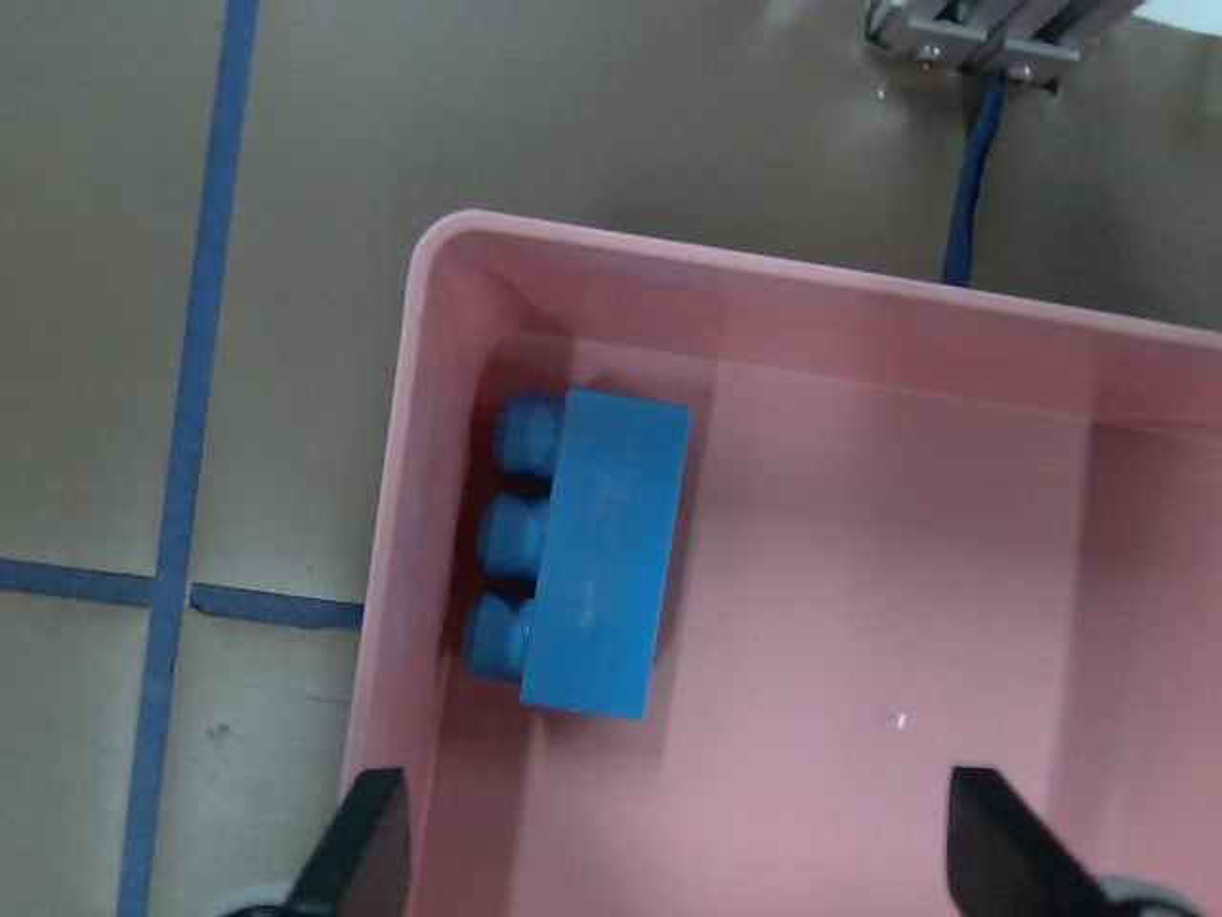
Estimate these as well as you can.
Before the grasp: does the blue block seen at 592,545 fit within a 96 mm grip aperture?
Yes.
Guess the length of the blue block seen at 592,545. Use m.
0.094
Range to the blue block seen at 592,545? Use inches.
10.3
